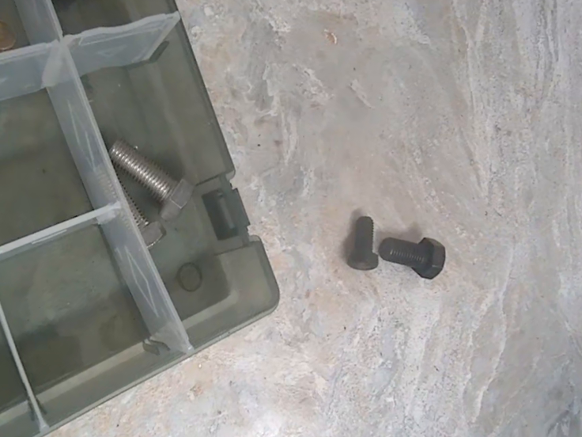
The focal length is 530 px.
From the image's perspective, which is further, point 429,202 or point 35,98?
point 429,202

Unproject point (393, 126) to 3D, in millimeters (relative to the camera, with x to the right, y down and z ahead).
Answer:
(71, -63, 408)

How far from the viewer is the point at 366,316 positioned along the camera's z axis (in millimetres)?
374

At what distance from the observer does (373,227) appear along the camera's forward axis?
1.245ft

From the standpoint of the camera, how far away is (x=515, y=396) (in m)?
0.443

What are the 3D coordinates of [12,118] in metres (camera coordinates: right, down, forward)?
(-0.148, -0.049, 0.261)

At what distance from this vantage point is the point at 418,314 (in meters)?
0.400

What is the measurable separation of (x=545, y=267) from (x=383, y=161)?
184 mm

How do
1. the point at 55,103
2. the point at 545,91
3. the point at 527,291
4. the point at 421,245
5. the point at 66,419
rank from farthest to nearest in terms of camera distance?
the point at 545,91 > the point at 527,291 > the point at 421,245 > the point at 55,103 > the point at 66,419

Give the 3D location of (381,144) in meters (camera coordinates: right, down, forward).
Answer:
(0.061, -0.049, 0.400)

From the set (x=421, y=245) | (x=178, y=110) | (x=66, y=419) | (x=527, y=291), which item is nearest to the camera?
(x=66, y=419)

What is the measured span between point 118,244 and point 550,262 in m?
0.378

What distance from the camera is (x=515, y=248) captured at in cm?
46.5

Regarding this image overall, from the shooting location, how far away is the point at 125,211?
0.767 ft

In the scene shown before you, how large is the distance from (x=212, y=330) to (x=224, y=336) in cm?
1.8

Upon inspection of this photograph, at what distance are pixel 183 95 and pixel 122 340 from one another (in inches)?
5.13

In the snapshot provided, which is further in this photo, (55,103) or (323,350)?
(323,350)

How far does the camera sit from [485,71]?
472mm

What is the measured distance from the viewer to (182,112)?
11.73 inches

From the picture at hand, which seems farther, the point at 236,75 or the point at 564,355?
the point at 564,355

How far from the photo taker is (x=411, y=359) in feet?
1.281

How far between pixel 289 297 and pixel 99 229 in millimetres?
128

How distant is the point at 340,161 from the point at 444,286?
12.2 centimetres
